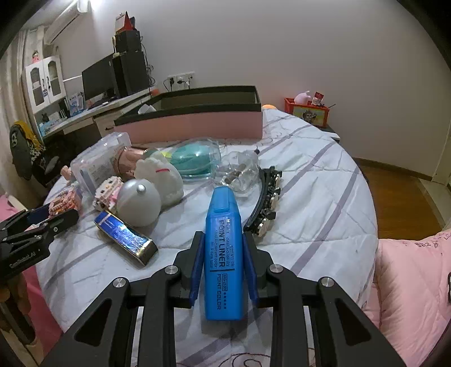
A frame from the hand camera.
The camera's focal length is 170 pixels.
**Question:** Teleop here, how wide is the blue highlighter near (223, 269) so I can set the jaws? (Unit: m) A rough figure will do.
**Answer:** 0.02 m.

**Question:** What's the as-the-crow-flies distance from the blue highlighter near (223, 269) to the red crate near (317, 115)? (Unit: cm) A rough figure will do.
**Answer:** 134 cm.

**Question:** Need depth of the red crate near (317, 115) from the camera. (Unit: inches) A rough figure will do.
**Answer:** 41 in.

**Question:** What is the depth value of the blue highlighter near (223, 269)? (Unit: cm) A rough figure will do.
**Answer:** 9 cm.

